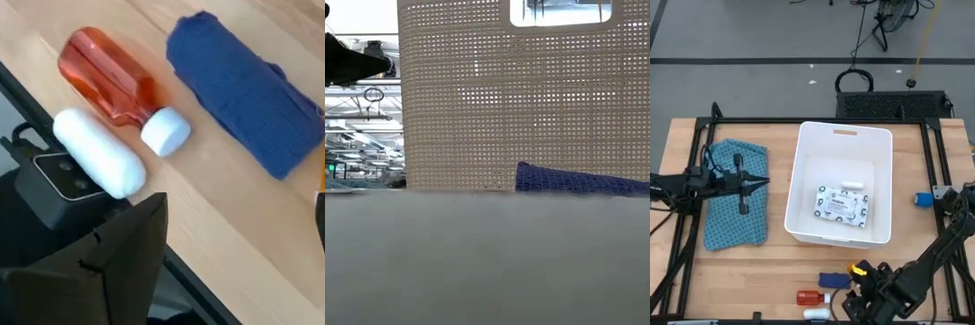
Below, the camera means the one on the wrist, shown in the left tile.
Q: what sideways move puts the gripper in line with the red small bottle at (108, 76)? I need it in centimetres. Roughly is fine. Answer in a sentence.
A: Laterally, the red small bottle at (108, 76) lies away from the gripper tips by 8 cm left.
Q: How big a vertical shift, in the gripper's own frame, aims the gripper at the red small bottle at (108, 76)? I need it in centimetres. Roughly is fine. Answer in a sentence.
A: The up/down offset of the red small bottle at (108, 76) from the tool axis, in the tool frame, is 3 cm up.
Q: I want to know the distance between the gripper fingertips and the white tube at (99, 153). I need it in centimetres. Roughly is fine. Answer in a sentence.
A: Measured from the fingertips, the white tube at (99, 153) is 14 cm away.
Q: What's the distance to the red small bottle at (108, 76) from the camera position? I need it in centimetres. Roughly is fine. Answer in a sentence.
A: The depth of the red small bottle at (108, 76) is 23 cm.
